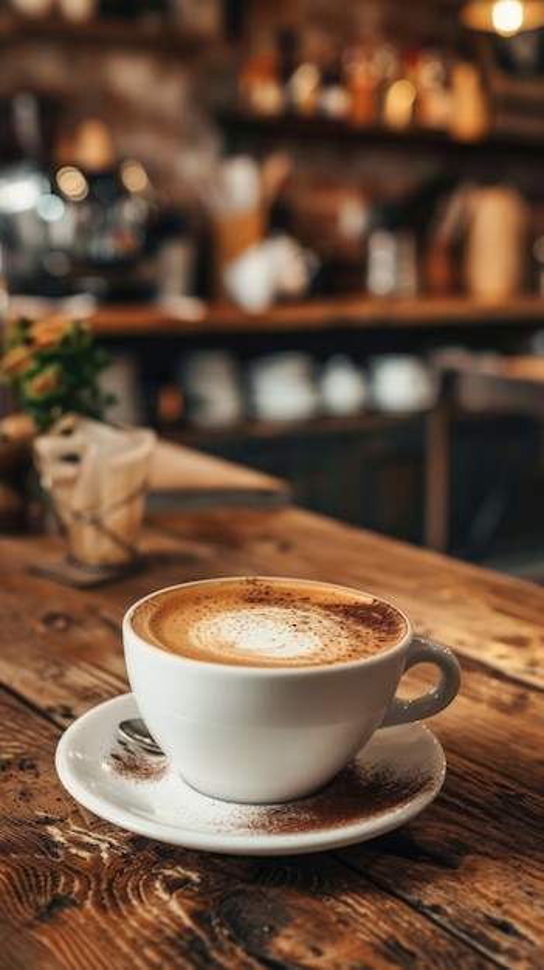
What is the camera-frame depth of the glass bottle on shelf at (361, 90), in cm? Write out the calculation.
Opposite edges: (357, 46), (367, 124)
Physical size across the view ~ 29.0 cm
Size in pixels = sqrt((367 - 357)**2 + (124 - 46)**2) = 79 px
Focal length ~ 1140 px
Depth = focal length * physical size / size in pixels = 1140 * 29.0 / 79 = 418.5 cm
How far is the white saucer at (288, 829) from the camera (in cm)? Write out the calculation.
Opposite edges: (55, 758), (438, 795)
Physical size across the view ~ 21.0 cm
Size in pixels = sqrt((438 - 55)**2 + (795 - 758)**2) = 385 px
Depth = focal length * physical size / size in pixels = 1140 * 21.0 / 385 = 62.2 cm
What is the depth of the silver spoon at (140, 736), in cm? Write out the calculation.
Opposite edges: (133, 718), (158, 756)
Physical size across the view ~ 2.8 cm
Size in pixels = sqrt((158 - 133)**2 + (756 - 718)**2) = 45 px
Depth = focal length * physical size / size in pixels = 1140 * 2.8 / 45 = 70.9 cm
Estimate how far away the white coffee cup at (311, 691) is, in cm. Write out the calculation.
Opposite edges: (130, 688), (459, 688)
Physical size across the view ~ 17.5 cm
Size in pixels = 459 - 130 = 329 px
Depth = focal length * physical size / size in pixels = 1140 * 17.5 / 329 = 60.6 cm
